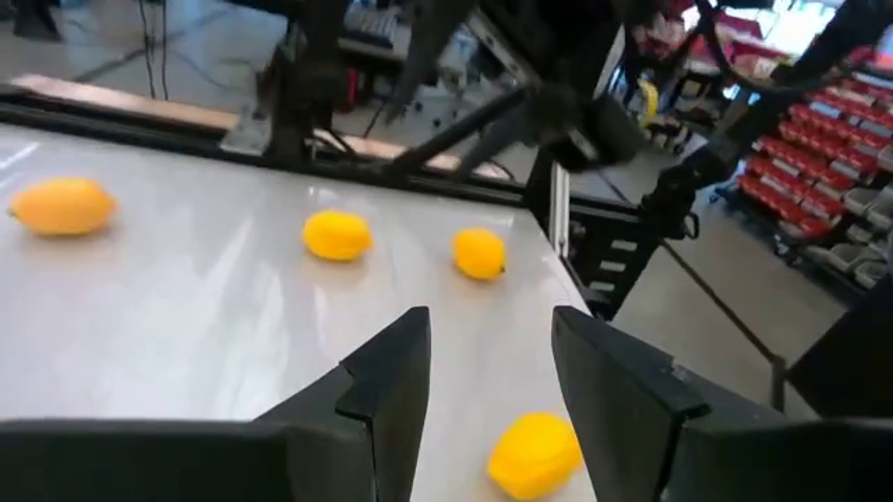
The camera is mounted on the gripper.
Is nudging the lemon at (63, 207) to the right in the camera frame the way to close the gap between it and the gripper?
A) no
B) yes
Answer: B)
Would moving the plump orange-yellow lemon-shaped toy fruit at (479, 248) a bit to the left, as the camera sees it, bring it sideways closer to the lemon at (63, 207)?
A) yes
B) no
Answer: A)
